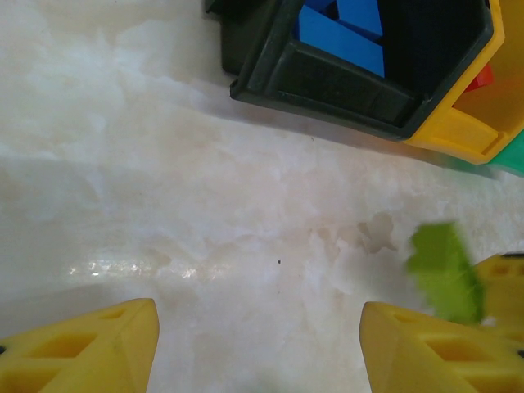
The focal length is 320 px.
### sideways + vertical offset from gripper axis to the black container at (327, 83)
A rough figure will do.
30 mm right, 56 mm up.

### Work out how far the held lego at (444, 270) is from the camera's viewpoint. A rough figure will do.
Roughly 160 mm.

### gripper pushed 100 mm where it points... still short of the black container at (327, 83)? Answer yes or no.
No.

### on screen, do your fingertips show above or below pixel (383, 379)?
Above.

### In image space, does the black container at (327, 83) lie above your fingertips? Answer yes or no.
Yes.

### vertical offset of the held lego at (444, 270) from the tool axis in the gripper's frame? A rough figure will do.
30 mm down.

